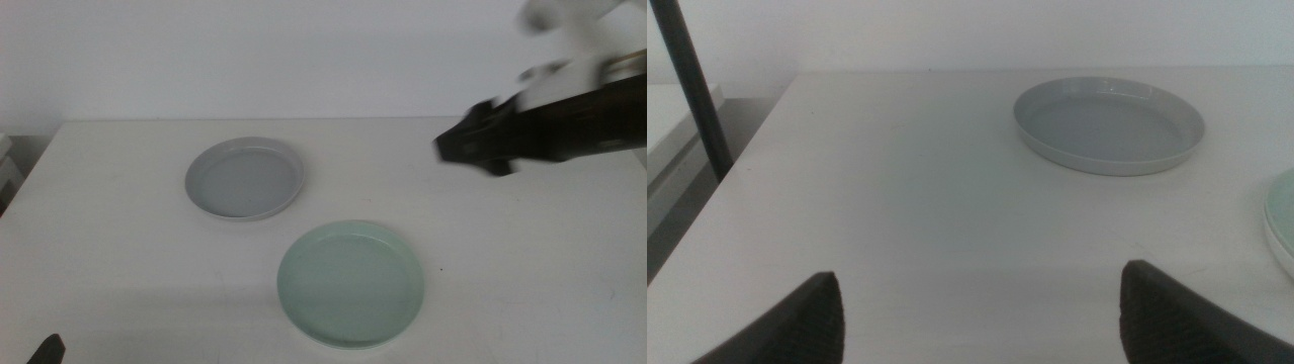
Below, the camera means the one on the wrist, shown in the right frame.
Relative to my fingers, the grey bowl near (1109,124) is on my right.
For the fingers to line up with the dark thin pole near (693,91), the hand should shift 24.4 centimeters to the left.
